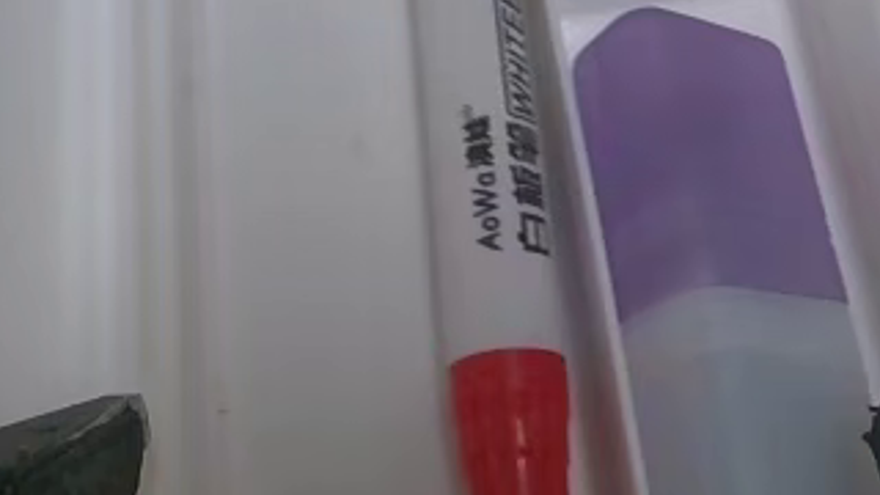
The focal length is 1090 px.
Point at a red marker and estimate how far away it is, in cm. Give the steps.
Location: (499, 301)
Edges: (429, 187), (546, 176)
Size in pixels = √((546 - 429)² + (187 - 176)²) = 118 px
Real size ≈ 1.3 cm
Depth = focal length × real size / size in pixels = 1090 × 1.3 / 118 = 12.0 cm
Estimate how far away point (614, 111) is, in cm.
12.5
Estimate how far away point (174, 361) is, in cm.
12.3
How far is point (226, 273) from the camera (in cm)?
12.7
